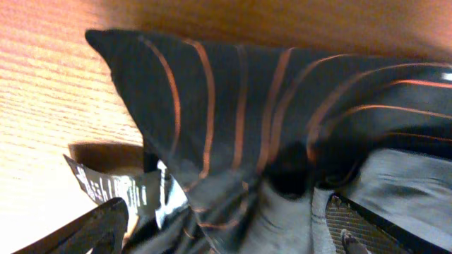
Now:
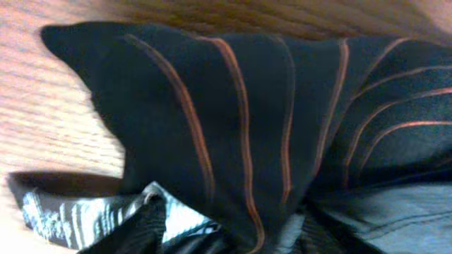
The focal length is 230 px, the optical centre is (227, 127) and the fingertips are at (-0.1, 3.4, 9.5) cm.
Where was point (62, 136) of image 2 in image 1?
[102, 120]
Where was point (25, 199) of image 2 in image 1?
[77, 170]
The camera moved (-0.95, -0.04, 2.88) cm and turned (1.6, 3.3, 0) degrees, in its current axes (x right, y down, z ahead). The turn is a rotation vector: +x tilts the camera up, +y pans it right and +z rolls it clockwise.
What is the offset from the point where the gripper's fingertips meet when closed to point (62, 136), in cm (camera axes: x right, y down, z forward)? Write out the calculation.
In image 1: (102, 120)
Lens distortion: small
With the camera's turn undone = (102, 120) rotated by (-1.6, -3.3, 0) degrees = (84, 126)
Parallax in x = 84 - 62 = 22 px
Pixels from centre = 84 - 227 = -143 px
Depth = (focal length * move right - pixels from centre * move ahead) / parallax = (230 * (-0.95) - (-143) * 2.88) / 22 = (-218.5 - (-411.84)) / 22 = 193.34 / 22 = 8.8 cm
Right of the camera = (x - centre x) * depth / focal length = (62 - 227) * 8.8 / 230 = -6.3 cm
Down from the camera = (y - centre y) * depth / focal length = (136 - 127) * 8.8 / 230 = 0.3 cm
Offset = (right, down, depth) - fingertips = (-6.3, 0.3, 8.8) - (-0.1, 3.4, 9.5) = (-6.2, -3.1, -0.7) cm
Between the fingers? no
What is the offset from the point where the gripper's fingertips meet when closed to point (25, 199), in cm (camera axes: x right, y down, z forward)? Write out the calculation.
In image 1: (77, 170)
Lens distortion: small
With the camera's turn undone = (77, 170) rotated by (-1.6, -3.3, 0) degrees = (56, 179)
Parallax in x = 56 - 25 = 31 px
Pixels from centre = 56 - 227 = -171 px
Depth = (focal length * move right - pixels from centre * move ahead) / parallax = (230 * (-0.95) - (-171) * 2.88) / 31 = (-218.5 - (-492.48)) / 31 = 273.98 / 31 = 8.8 cm
Right of the camera = (x - centre x) * depth / focal length = (25 - 227) * 8.8 / 230 = -7.7 cm
Down from the camera = (y - centre y) * depth / focal length = (199 - 127) * 8.8 / 230 = 2.8 cm
Offset = (right, down, depth) - fingertips = (-7.7, 2.8, 8.8) - (-0.1, 3.4, 9.5) = (-7.6, -0.6, -0.7) cm
Between the fingers? no
